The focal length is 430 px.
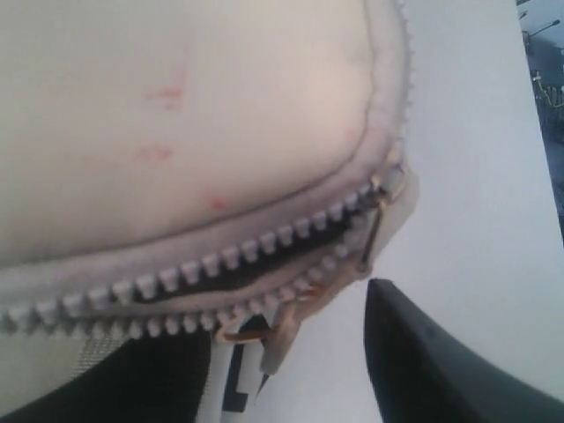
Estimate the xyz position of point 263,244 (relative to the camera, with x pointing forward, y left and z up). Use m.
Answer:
(0.072, 0.003, -0.009)

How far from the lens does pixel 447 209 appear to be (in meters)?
0.290

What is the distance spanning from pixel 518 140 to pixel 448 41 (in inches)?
4.58

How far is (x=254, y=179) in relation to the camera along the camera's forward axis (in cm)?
7.1

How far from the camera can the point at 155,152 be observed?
0.224ft

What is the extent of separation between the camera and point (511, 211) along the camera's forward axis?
34.8 centimetres

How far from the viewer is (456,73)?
13.06 inches

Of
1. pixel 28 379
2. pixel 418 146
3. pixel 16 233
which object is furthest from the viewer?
pixel 418 146

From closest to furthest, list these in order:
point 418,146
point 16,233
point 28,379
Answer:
point 16,233 → point 28,379 → point 418,146

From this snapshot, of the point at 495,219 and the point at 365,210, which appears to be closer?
the point at 365,210

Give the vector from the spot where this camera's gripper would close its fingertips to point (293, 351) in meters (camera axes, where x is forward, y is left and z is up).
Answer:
(0.072, -0.004, -0.038)

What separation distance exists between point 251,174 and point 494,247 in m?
0.302

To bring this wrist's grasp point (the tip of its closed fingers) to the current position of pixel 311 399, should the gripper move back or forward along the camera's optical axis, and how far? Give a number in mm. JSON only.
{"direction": "forward", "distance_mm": 73}

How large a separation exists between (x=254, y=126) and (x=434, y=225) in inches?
9.14

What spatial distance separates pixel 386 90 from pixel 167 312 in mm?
56

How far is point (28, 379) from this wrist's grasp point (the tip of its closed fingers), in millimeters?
76

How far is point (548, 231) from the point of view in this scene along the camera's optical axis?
388 mm

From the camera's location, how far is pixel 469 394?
0.220ft

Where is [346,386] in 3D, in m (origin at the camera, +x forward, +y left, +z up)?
(0.207, -0.031, -0.092)

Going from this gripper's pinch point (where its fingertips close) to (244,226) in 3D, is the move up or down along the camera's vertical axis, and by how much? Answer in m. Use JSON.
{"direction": "up", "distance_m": 0.026}

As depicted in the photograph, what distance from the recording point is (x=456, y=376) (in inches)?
2.87

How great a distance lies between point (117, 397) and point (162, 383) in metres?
0.011

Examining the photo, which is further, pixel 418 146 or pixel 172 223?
pixel 418 146

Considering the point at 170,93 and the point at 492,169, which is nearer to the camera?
the point at 170,93

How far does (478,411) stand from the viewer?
0.062m

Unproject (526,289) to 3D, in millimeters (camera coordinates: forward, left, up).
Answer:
(341, -191, -76)

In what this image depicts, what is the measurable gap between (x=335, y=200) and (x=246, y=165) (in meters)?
0.017
